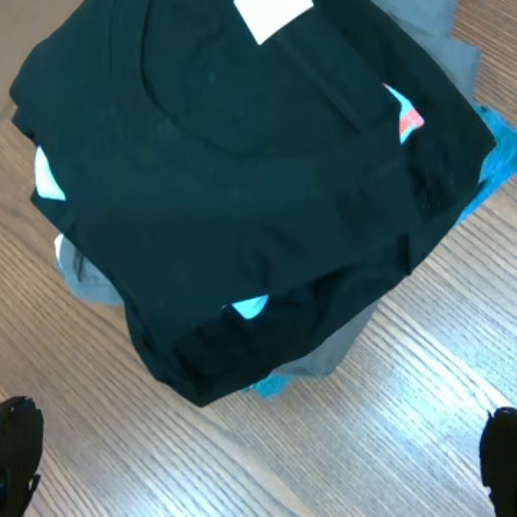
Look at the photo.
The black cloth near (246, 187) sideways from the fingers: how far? 0.009 meters to the left
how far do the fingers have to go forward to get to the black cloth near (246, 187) 0.162 meters
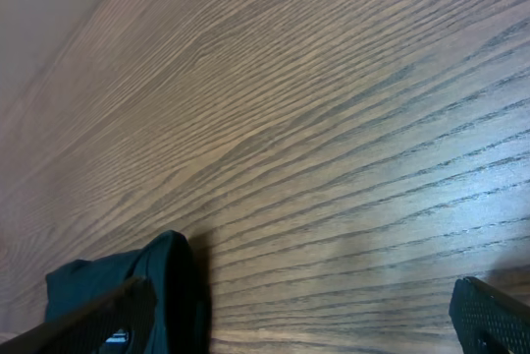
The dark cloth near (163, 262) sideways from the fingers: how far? 0.086 meters to the left
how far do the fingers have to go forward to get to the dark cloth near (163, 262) 0.082 meters
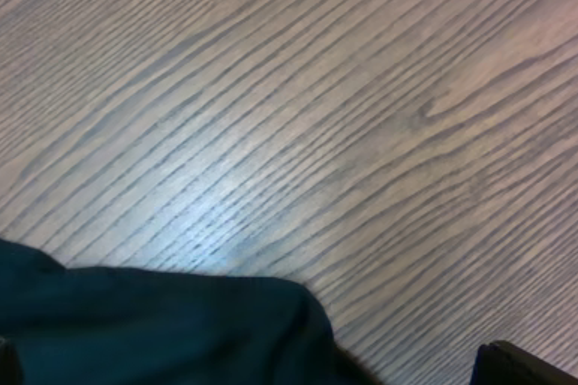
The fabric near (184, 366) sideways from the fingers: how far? 0.034 meters to the left
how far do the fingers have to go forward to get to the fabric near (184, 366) 0.129 meters
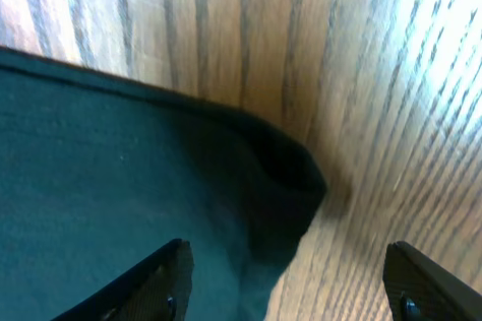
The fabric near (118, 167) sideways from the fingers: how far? 0.054 meters to the left
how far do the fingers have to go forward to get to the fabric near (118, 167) 0.019 meters
